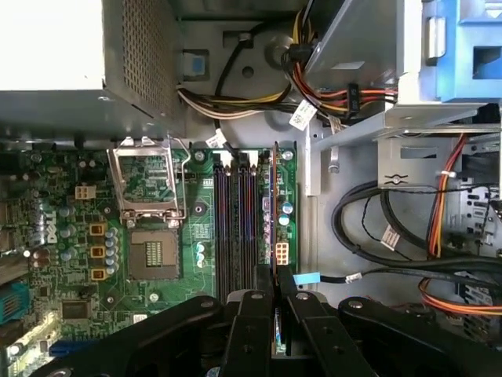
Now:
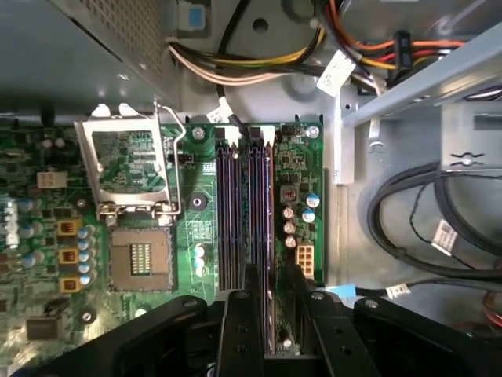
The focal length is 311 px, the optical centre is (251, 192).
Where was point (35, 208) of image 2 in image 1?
[71, 214]
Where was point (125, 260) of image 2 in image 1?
[141, 255]
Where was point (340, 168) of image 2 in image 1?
[310, 183]
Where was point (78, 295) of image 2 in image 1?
[104, 283]
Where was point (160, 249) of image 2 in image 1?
[169, 246]
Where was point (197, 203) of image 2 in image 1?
[198, 210]
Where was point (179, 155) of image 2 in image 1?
[185, 173]
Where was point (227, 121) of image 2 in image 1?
[221, 146]
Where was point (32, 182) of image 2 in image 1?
[68, 194]
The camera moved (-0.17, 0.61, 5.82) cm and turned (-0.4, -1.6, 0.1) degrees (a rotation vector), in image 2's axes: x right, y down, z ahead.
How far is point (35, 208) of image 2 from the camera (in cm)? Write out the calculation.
In image 1: (71, 214)
Lens distortion: small
Corrected for the turn = (71, 214) rotated by (0.4, 1.6, -0.1) degrees = (83, 212)
Disparity in x = 83 - 35 = 48 px
Pixels from centre = 83 - 251 = -168 px
Depth = (focal length * move right - pixels from centre * move ahead) / disparity = (311 * (-0.17) - (-168) * 5.82) / 48 = (-52.87 - (-977.76)) / 48 = 924.89 / 48 = 19.3 cm
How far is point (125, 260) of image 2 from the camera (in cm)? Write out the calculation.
In image 1: (141, 255)
Lens distortion: small
Corrected for the turn = (141, 255) rotated by (0.4, 1.6, -0.1) degrees = (151, 252)
Disparity in x = 151 - 125 = 26 px
Pixels from centre = 151 - 251 = -100 px
Depth = (focal length * move right - pixels from centre * move ahead) / disparity = (311 * (-0.17) - (-100) * 5.82) / 26 = (-52.87 - (-582)) / 26 = 529.13 / 26 = 20.4 cm
